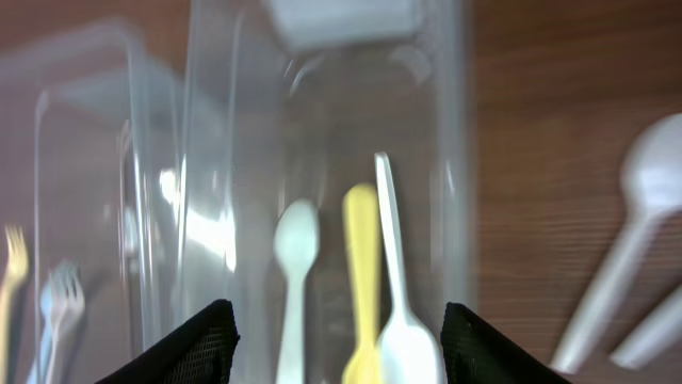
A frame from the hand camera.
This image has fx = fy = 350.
**Question:** Is point (489, 30) less than 10 cm out from the lens? Write 1 for yes and 0 for no.
**Answer:** 0

**Question:** Point (184, 259) closer than 60 cm to the lens? Write 1 for yes and 0 for no.
**Answer:** 1

**Question:** Kindly provide the distance between point (282, 296) and point (433, 362). Report lengths in centimeters. A rough figure will do.
**Answer:** Somewhere around 11 cm.

**Question:** Note to self: check how much farther point (255, 216) is from the camera than point (506, 107). Report lengths in centimeters. A rough figure will do.
**Answer:** 4 cm more distance.

**Question:** distance from point (506, 107) to point (255, 216) in centimeters? A rough figure will do.
**Answer:** It's about 20 cm.

**Question:** Point (178, 64) and point (282, 296): which is further from the camera?
**Answer:** My answer is point (178, 64).

**Question:** Find the depth of point (433, 362). Report lengths in centimeters. A rough figure will do.
**Answer:** Around 21 cm.

**Question:** distance from point (178, 64) to point (184, 259) in centimeters? A rough figure will do.
**Answer:** Close to 17 cm.

